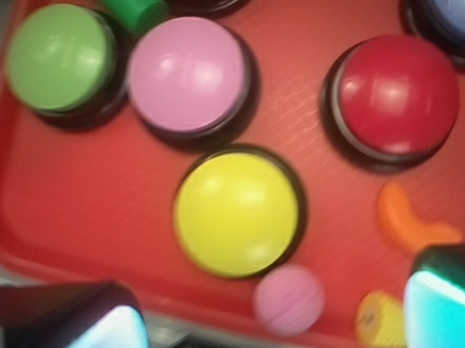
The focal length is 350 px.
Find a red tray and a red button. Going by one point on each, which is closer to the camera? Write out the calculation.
Red tray: at (71, 206), depth ~ 23.6 cm
Red button: at (396, 98), depth ~ 19.6 cm
Compare the depths: 19.6 < 23.6
Closer: red button
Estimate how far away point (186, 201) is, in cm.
20.1
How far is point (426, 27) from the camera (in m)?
0.219
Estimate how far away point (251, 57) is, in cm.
22.2
